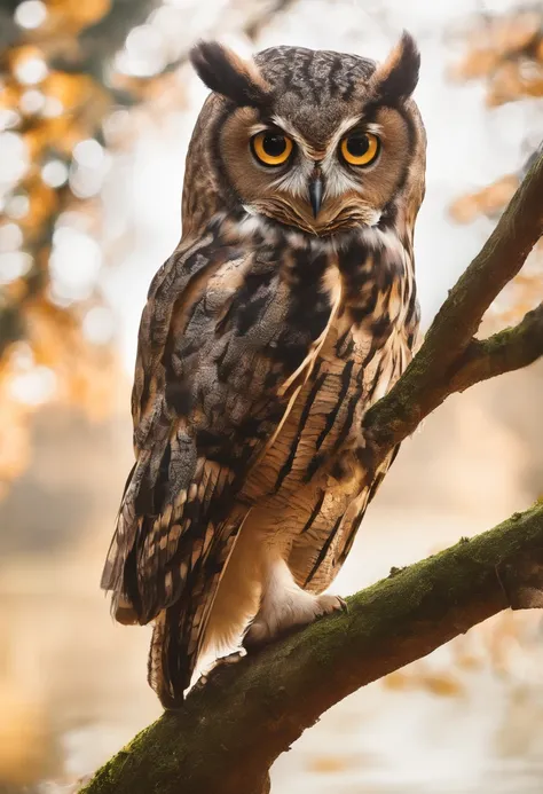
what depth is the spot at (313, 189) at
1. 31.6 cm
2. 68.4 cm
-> 2. 68.4 cm
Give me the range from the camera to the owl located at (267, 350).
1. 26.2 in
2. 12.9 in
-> 1. 26.2 in
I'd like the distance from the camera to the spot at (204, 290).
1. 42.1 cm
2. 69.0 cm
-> 2. 69.0 cm
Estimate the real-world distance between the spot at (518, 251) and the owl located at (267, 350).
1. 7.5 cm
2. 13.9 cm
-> 2. 13.9 cm
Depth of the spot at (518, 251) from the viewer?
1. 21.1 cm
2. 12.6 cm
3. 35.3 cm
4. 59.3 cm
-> 4. 59.3 cm
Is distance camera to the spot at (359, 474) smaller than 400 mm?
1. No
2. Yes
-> 1. No
